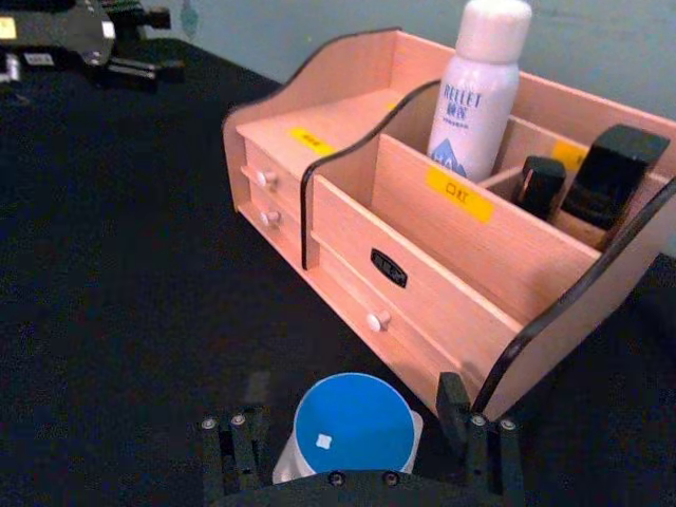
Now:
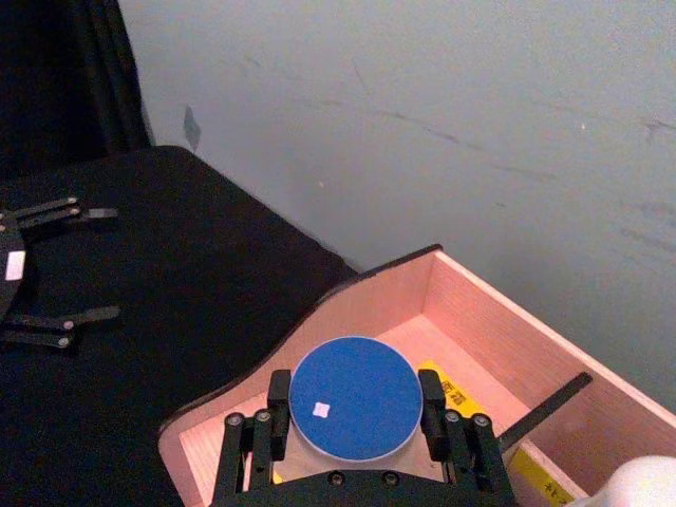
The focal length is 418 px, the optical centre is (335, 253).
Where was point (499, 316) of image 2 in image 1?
[437, 59]
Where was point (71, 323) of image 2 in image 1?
[153, 67]
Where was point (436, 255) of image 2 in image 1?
[397, 33]
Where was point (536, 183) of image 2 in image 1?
out of view
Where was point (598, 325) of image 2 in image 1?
hidden
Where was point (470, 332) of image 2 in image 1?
[420, 84]
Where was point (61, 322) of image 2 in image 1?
[146, 65]
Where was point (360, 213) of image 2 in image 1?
hidden
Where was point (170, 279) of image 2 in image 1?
[191, 114]
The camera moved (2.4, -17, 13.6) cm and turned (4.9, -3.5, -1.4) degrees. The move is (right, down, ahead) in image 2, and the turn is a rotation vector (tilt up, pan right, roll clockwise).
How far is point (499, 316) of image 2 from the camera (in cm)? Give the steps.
Same point in image 1: (437, 59)
Lens distortion: small
Without the rotation = (437, 59) rotated by (-4.9, 3.5, 1.4) degrees = (465, 101)
Parallax in y = 101 - 316 = -215 px
Pixels from centre = 101 - 253 = -152 px
Depth = (focal length * move down - pixels from centre * move ahead) / parallax = (418 * (-17) - (-152) * 13.6) / (-215) = (-7106 - (-2067.2)) / (-215) = -5038.8 / (-215) = 23.4 cm
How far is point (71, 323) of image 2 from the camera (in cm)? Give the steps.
Same point in image 1: (153, 67)
Lens distortion: small
Without the rotation = (153, 67) rotated by (-4.9, 3.5, 1.4) degrees = (192, 108)
Parallax in y = 108 - 323 = -215 px
Pixels from centre = 108 - 253 = -145 px
Depth = (focal length * move down - pixels from centre * move ahead) / parallax = (418 * (-17) - (-145) * 13.6) / (-215) = (-7106 - (-1972)) / (-215) = -5134 / (-215) = 23.9 cm
